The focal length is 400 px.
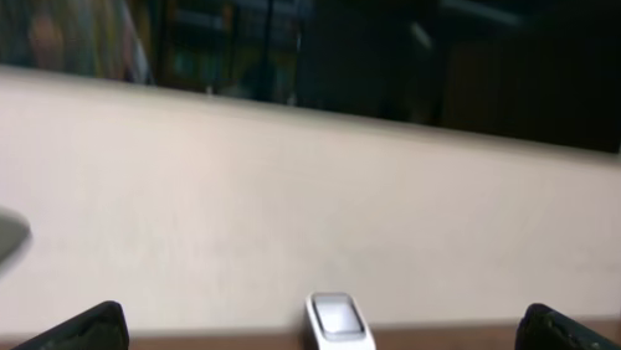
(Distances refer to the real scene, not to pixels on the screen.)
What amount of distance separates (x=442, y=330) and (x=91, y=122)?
27.82 inches

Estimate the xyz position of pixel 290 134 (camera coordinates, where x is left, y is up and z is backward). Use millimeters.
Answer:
(33, 65, -653)

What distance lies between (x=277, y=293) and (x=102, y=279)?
10.81 inches

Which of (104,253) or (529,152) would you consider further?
(529,152)

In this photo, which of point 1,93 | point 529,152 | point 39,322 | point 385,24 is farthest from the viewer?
point 529,152

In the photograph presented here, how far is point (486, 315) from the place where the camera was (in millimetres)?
829

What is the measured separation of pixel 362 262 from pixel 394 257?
0.211 ft

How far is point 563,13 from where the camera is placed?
2.663ft

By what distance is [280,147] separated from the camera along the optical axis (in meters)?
0.652

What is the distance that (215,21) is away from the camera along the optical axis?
2.086ft

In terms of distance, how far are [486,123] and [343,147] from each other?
324 mm

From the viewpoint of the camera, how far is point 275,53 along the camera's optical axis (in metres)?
0.668

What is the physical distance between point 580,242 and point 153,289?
875mm

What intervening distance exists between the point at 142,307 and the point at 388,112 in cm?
52.9

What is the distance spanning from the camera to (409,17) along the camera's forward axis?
72.2cm

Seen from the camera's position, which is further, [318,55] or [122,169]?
[318,55]

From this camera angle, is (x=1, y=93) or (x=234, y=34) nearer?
(x=1, y=93)

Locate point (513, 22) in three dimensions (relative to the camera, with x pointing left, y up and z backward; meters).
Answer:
(-0.398, 0.298, -0.782)

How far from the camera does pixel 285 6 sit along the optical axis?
66.1 centimetres

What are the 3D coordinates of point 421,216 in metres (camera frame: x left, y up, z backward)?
(-0.207, -0.077, -0.744)

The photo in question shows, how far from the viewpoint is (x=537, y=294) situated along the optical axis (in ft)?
2.817

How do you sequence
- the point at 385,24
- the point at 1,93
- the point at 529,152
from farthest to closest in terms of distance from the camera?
1. the point at 529,152
2. the point at 385,24
3. the point at 1,93

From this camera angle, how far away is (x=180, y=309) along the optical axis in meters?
0.652
